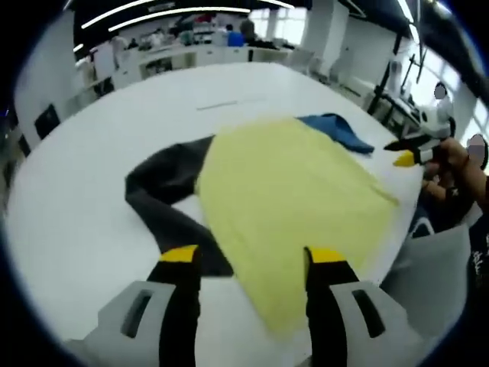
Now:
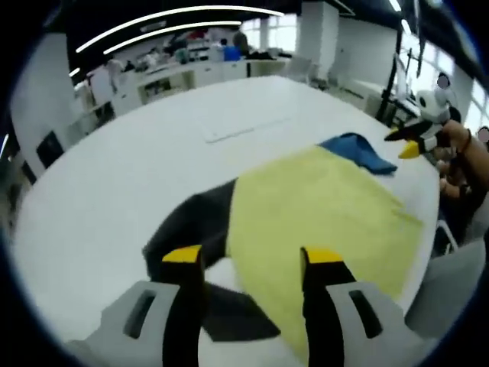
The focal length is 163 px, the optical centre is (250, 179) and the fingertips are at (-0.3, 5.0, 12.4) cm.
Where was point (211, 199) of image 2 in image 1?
[190, 149]
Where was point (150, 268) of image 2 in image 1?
[128, 191]
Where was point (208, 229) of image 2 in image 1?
[184, 171]
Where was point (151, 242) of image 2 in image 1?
[131, 173]
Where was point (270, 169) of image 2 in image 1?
[247, 131]
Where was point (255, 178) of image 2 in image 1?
[233, 136]
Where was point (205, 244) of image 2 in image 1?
[178, 181]
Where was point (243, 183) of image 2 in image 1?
[220, 139]
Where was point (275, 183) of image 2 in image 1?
[249, 142]
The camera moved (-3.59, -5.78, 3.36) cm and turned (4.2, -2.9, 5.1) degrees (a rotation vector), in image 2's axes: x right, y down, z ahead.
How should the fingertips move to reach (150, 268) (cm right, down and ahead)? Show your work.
Match in image 1: (128, 191)
Lens distortion: too large to triangulate
Depth ≈ 14.1 cm
Right of the camera ≈ -11.6 cm
Down from the camera ≈ 10.3 cm
Offset = (right, down, depth) - fingertips = (-11.6, 10.3, 14.1) - (-0.3, 5.0, 12.4) = (-11.3, 5.3, 1.7) cm
Between the fingers? no
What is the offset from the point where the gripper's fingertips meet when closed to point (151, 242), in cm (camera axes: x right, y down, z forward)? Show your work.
Match in image 1: (131, 173)
Lens distortion: too large to triangulate
Depth ≈ 16.1 cm
Right of the camera ≈ -12.1 cm
Down from the camera ≈ 7.7 cm
Offset = (right, down, depth) - fingertips = (-12.1, 7.7, 16.1) - (-0.3, 5.0, 12.4) = (-11.8, 2.7, 3.7) cm
Between the fingers? no
